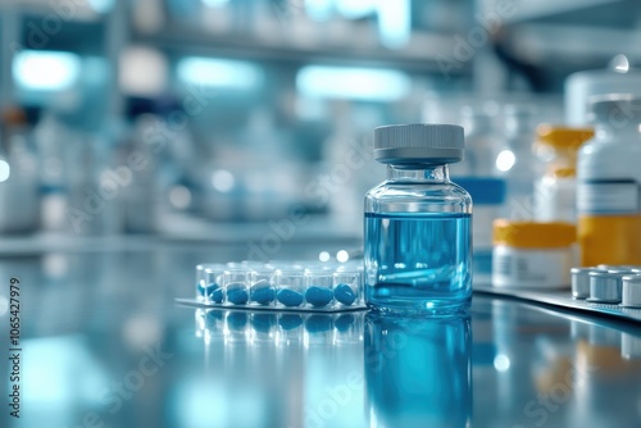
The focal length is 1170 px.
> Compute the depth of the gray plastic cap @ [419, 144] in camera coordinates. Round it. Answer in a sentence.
The gray plastic cap @ [419, 144] sits about 37 cm away.
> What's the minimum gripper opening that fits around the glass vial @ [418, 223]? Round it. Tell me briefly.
3 cm
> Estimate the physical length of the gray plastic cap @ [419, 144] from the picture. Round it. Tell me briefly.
Probably 3 cm.
